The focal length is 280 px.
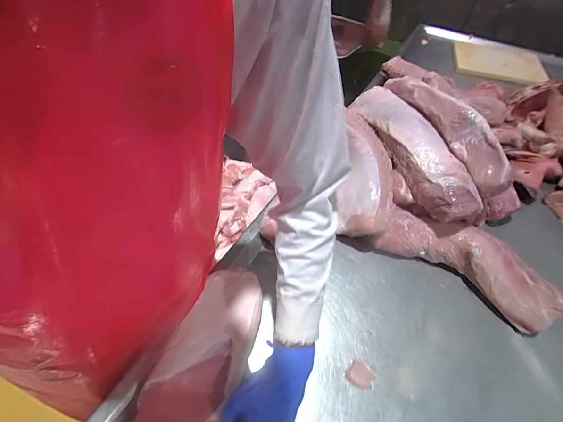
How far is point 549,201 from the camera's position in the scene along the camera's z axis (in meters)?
0.795

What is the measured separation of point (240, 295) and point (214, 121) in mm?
321

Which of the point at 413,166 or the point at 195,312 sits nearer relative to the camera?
the point at 195,312

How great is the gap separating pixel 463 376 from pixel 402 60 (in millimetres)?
1160

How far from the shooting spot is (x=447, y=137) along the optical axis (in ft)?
2.148

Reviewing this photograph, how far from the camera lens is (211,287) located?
0.484 metres

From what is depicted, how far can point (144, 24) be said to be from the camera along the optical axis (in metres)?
0.164

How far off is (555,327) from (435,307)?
207 millimetres

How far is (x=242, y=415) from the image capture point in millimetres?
366

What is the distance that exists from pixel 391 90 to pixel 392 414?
768mm

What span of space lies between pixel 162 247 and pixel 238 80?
178 mm

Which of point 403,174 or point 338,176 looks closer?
point 338,176

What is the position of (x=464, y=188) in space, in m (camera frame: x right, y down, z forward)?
(0.381, -0.048, 0.591)

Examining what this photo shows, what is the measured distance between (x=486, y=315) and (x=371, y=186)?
0.351 metres

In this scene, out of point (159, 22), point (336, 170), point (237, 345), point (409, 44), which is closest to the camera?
point (159, 22)

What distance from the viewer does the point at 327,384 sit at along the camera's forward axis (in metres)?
0.475

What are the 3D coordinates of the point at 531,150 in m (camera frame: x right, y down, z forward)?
(0.787, -0.192, 0.892)

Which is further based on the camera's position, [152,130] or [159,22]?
[152,130]

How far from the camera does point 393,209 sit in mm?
642

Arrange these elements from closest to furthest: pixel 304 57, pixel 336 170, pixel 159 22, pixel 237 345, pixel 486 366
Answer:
pixel 159 22
pixel 304 57
pixel 336 170
pixel 237 345
pixel 486 366

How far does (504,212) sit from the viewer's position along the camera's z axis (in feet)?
2.327

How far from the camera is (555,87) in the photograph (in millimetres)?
1125

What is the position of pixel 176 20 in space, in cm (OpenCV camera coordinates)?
(-6.5, -11.9, 17.6)
